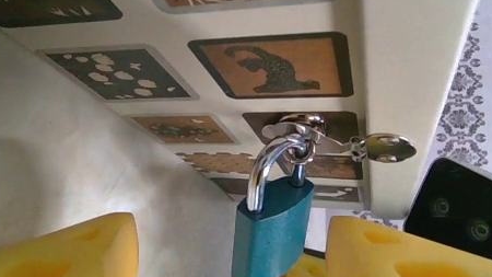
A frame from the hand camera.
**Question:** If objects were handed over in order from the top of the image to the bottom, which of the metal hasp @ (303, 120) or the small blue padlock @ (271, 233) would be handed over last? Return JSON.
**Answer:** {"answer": "the small blue padlock"}

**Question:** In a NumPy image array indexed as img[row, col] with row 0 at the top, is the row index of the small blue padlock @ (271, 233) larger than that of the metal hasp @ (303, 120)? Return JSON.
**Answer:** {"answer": "yes"}

